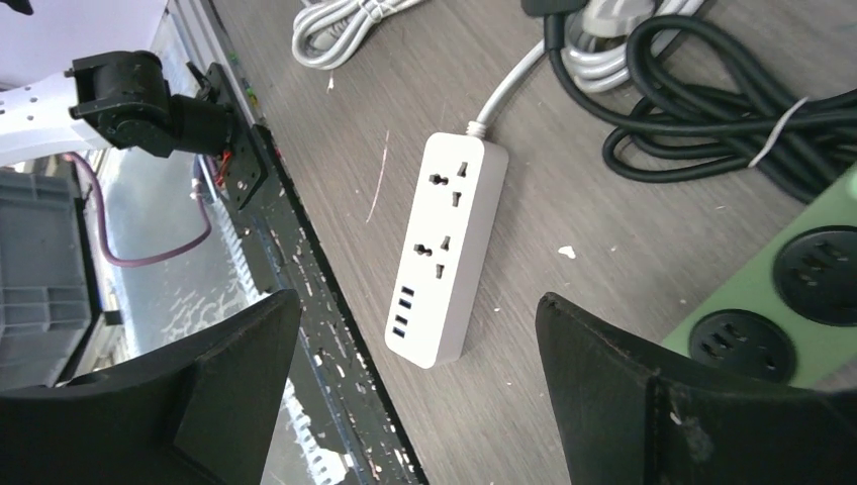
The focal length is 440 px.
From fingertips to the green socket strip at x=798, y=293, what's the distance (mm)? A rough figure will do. approximately 144 mm
